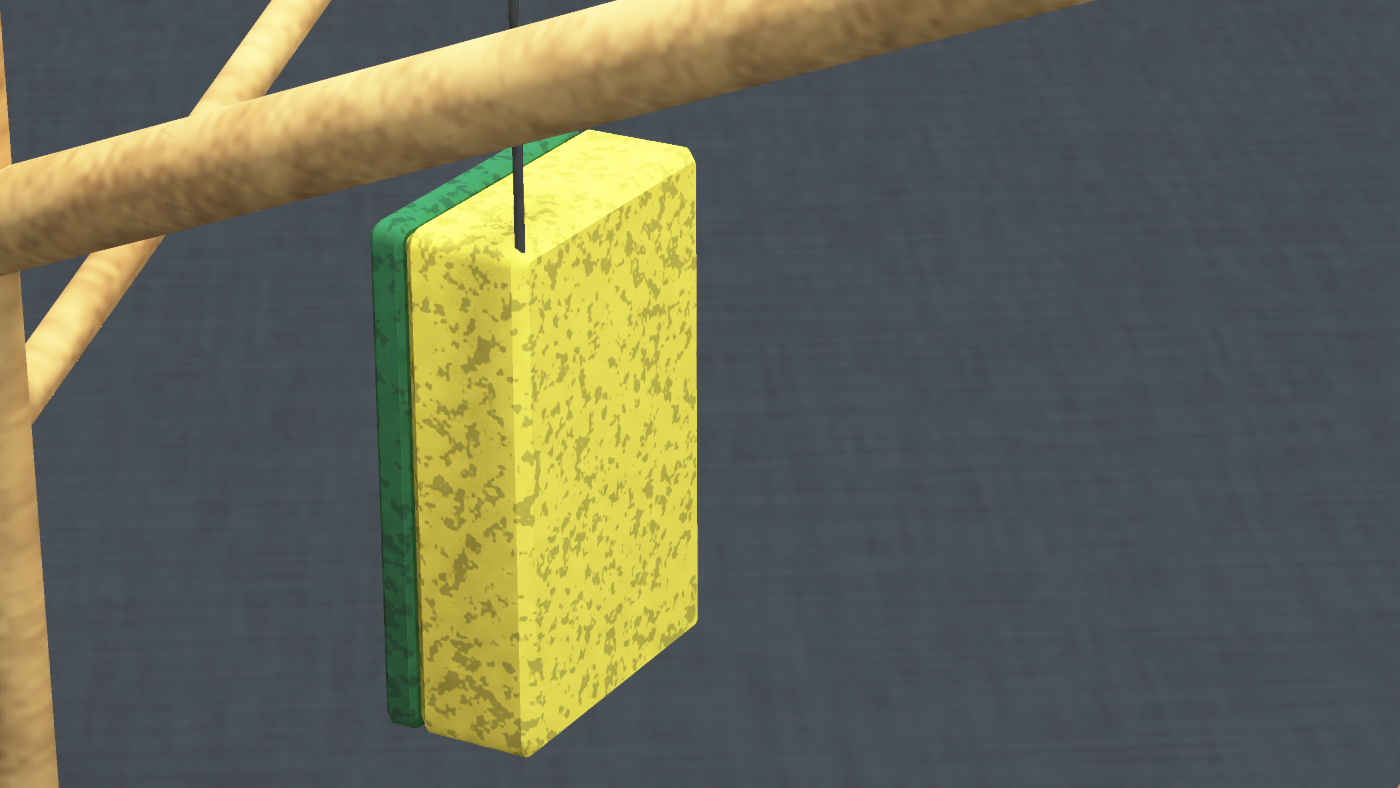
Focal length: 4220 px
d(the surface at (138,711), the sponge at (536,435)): 21.5 cm
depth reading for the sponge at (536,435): 65.8 cm
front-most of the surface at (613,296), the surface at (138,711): The surface at (613,296)
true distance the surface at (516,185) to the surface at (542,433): 4.2 cm
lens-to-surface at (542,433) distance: 66.0 cm
